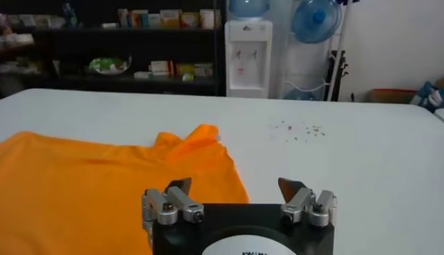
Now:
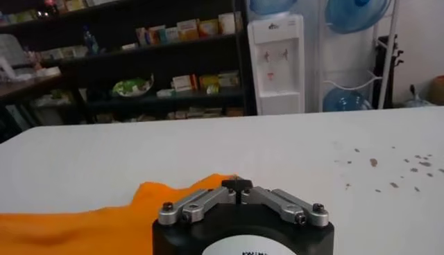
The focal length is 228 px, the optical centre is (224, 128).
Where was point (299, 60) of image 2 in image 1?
[265, 61]
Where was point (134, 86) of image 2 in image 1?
[112, 65]
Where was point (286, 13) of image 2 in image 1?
[259, 18]
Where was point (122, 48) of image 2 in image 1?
[102, 25]
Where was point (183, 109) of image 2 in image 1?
[158, 92]
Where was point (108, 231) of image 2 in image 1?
[124, 152]
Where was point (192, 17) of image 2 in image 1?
[176, 7]
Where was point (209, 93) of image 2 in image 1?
[184, 80]
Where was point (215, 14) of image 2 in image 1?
[197, 8]
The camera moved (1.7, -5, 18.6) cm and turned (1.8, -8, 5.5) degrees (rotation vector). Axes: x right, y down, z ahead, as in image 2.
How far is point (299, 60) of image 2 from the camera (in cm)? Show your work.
Match in image 1: (265, 61)
Lens distortion: small
With the camera's turn undone = (265, 61) rotated by (-1.8, 8, -5.5) degrees = (292, 61)
Parallax in x = 292 - 299 = -7 px, too small to triangulate
Depth by eye ≈ 128.9 cm
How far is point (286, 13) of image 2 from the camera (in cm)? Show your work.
Match in image 1: (259, 18)
Lens distortion: small
With the camera's turn undone = (259, 18) rotated by (-1.8, 8, -5.5) degrees = (281, 19)
Parallax in y = 19 - 13 = 6 px, too small to triangulate
Depth by eye ≈ 127.6 cm
